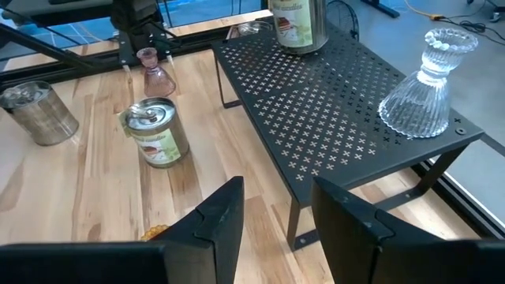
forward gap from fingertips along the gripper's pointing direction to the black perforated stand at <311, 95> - 0.22 m.
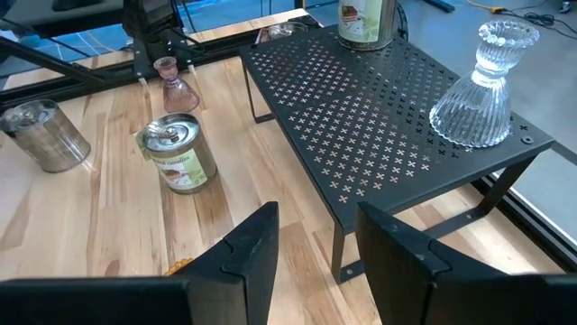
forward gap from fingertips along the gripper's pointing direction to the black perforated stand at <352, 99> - 0.23 m.
